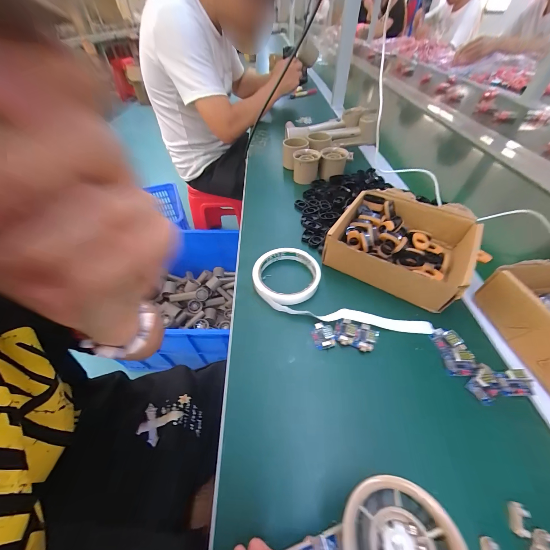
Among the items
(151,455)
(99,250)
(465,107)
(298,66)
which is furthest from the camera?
(465,107)

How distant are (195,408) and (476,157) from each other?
5.310 feet

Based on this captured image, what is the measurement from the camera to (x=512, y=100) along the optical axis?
85.8cm

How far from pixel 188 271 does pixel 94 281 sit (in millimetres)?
1074

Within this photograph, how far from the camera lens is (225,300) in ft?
3.463

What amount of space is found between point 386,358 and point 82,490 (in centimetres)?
49.8

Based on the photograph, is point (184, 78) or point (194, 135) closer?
point (184, 78)

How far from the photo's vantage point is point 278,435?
0.771ft

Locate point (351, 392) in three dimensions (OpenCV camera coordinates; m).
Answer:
(0.081, 0.124, 0.247)

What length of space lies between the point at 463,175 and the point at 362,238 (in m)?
1.394

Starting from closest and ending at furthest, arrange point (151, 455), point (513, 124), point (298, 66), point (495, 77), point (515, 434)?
point (515, 434)
point (151, 455)
point (298, 66)
point (513, 124)
point (495, 77)

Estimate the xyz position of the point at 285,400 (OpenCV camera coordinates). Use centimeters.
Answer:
(1.2, 13.3, 24.7)

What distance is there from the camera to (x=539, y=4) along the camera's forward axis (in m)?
1.032

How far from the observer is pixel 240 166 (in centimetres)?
89.2

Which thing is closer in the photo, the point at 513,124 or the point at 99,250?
the point at 99,250

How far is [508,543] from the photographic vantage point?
168 mm

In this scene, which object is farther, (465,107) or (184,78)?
(465,107)

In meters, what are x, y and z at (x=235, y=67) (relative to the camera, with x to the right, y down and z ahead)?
(-0.145, -0.756, 0.849)

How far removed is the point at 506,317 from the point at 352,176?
36.6 centimetres

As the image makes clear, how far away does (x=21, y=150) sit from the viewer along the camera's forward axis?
74mm

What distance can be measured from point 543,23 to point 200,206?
1.798m

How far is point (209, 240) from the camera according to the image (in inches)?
40.28

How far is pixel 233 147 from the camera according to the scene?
84.7 centimetres
